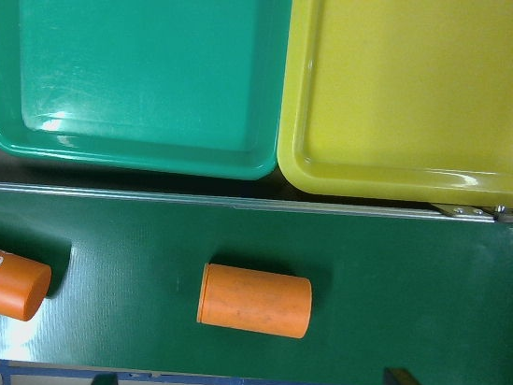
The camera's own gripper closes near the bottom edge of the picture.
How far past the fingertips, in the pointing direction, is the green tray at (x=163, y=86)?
Looks like 22.9 centimeters.

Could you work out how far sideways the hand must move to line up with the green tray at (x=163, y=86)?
It's 5.8 centimeters left.

